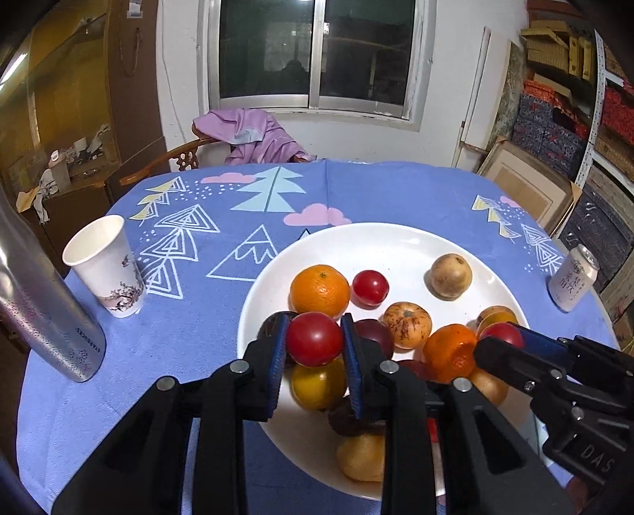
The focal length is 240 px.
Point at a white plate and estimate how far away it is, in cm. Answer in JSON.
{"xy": [401, 252], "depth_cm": 25.2}
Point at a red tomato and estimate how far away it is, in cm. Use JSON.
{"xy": [313, 336], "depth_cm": 10.3}
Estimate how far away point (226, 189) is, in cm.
35.2
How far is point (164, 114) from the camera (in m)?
0.910
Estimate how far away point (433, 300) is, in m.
0.218
